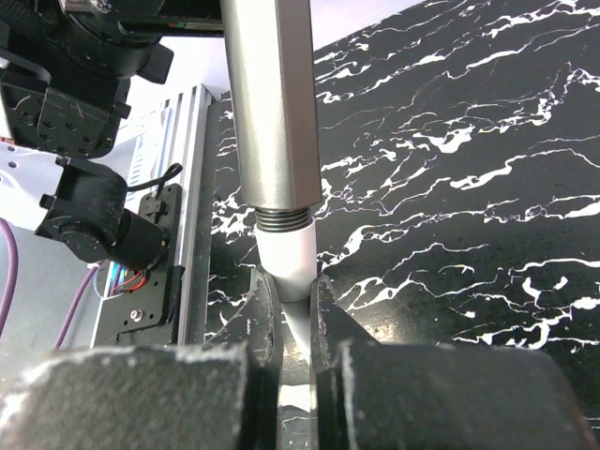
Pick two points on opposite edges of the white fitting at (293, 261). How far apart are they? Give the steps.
Physical size ≈ 2.0 cm
Edge pixels: (263, 266), (316, 259)
Size in pixels = √((316 − 263)² + (266 − 259)²) = 53 px
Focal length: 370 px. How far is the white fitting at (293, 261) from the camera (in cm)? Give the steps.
Depth = focal length × physical size / size in pixels = 370 × 2.0 / 53 = 14.0 cm
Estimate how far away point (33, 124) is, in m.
0.235
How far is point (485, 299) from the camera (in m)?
0.286
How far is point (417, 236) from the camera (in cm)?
33.4
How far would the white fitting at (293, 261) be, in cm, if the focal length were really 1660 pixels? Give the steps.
Depth = focal length × physical size / size in pixels = 1660 × 2.0 / 53 = 62.6 cm
